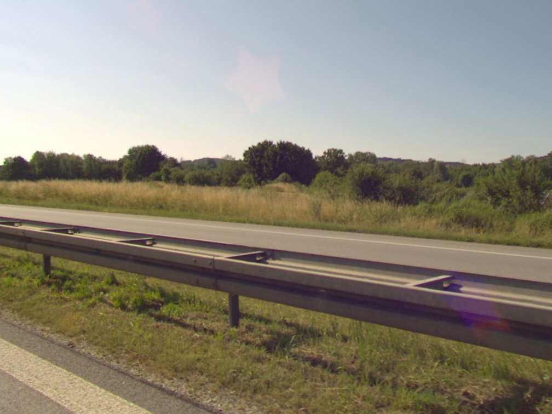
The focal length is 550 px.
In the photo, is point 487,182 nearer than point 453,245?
No

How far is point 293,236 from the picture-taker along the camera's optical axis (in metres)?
15.9

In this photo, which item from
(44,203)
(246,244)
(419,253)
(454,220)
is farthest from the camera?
(44,203)

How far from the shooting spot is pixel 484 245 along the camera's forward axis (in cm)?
1424

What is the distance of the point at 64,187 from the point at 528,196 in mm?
34925

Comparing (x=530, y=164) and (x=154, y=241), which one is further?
(x=530, y=164)

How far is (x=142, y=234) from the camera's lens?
15.6 metres

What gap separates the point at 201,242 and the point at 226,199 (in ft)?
63.4

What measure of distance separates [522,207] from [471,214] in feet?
7.53

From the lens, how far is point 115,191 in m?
37.6

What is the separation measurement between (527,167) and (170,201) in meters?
20.5

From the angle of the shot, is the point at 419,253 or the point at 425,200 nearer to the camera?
the point at 419,253

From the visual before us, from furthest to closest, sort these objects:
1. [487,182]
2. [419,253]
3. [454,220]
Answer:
[487,182] > [454,220] > [419,253]

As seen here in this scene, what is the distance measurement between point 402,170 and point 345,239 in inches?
588

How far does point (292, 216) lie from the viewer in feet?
85.3

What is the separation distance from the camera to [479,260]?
36.1ft

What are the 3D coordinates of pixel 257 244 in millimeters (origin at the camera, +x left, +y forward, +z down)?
(430, 13189, 866)

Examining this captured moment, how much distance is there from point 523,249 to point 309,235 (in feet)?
20.0

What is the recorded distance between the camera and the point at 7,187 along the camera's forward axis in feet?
177

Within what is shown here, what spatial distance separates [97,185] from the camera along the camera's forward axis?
40293 mm

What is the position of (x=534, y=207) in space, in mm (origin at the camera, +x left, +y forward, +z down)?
(-11778, 24583, 41)

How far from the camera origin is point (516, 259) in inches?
435

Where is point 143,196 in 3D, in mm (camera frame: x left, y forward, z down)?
(8699, 36443, -721)
